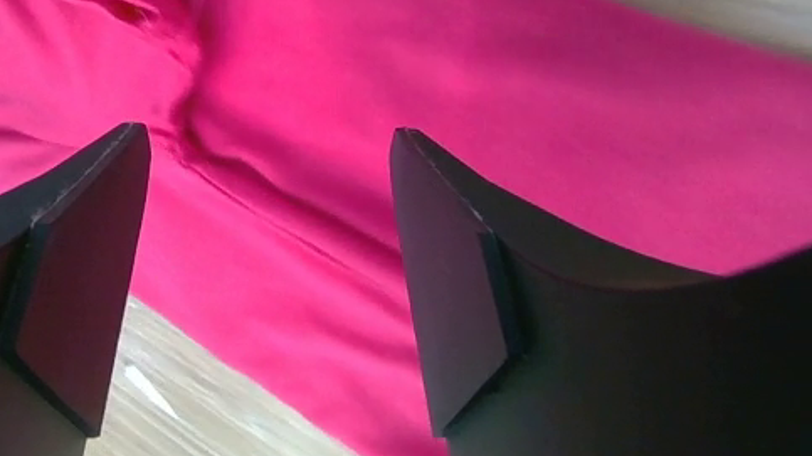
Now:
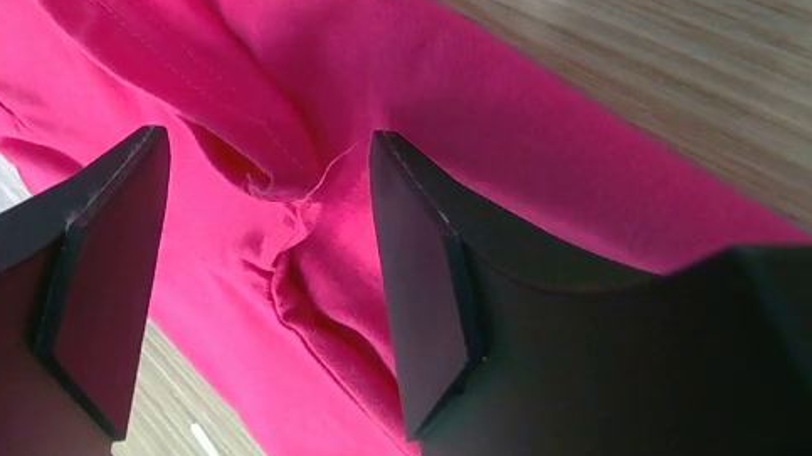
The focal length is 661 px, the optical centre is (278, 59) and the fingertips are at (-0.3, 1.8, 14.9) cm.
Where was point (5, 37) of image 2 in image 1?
out of view
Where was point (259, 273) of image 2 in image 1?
[163, 134]
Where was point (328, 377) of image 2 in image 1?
[229, 212]
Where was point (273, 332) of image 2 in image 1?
[179, 198]
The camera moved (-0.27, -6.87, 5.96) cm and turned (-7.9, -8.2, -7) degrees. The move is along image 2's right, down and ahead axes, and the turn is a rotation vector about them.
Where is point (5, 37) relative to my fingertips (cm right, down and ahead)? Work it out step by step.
In image 1: out of view, so can't triangulate
Depth ≈ 27.9 cm
Right of the camera = (x − centre x) × depth / focal length = (5 − 278) × 27.9 / 661 = -11.5 cm
Down from the camera = (y − centre y) × depth / focal length = (37 − 59) × 27.9 / 661 = -0.9 cm
From the fingertips = (right, down, depth) − fingertips = (-11.5, -0.9, 27.9) − (-0.3, 1.8, 14.9) = (-11.2, -2.7, 13.0) cm
Between the fingers? no
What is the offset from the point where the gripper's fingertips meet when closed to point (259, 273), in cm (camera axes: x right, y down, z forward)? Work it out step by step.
In image 1: (163, 134)
Lens distortion: small
Without the rotation = (163, 134) rotated by (7.9, 8.2, 7) degrees = (256, 34)
Disparity in y = 34 − 273 = -239 px
Pixels from centre = 34 − 59 = -25 px
Depth = (focal length × move down − pixels from centre × move ahead) / disparity = (661 × (-6.87) − (-25) × 5.96) / (-239) = (-4541.07 − (-149)) / (-239) = -4392.07 / (-239) = 18.4 cm
Right of the camera = (x − centre x) × depth / focal length = (259 − 278) × 18.4 / 661 = -0.5 cm
Down from the camera = (y − centre y) × depth / focal length = (273 − 59) × 18.4 / 661 = 6.0 cm
From the fingertips = (right, down, depth) − fingertips = (-0.5, 6.0, 18.4) − (-0.3, 1.8, 14.9) = (-0.2, 4.2, 3.5) cm
Between the fingers? no
